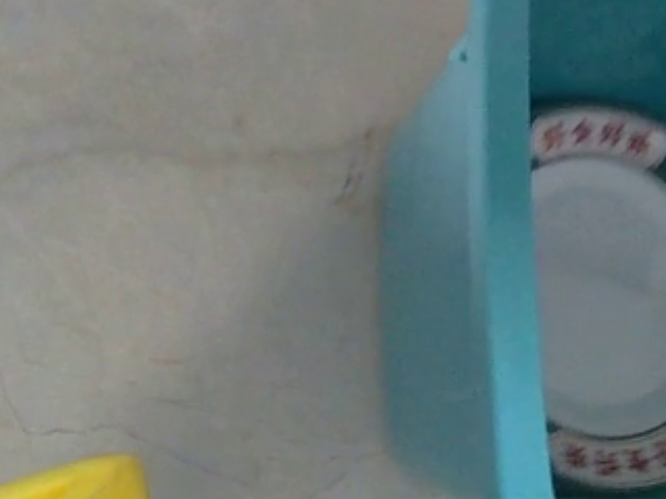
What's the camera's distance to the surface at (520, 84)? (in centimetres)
21cm
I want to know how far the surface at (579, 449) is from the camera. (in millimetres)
362mm
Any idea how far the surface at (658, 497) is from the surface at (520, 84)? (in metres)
0.24m
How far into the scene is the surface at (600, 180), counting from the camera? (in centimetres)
39cm
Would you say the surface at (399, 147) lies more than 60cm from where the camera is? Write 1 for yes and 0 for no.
0
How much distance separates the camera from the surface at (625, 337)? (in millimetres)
383mm
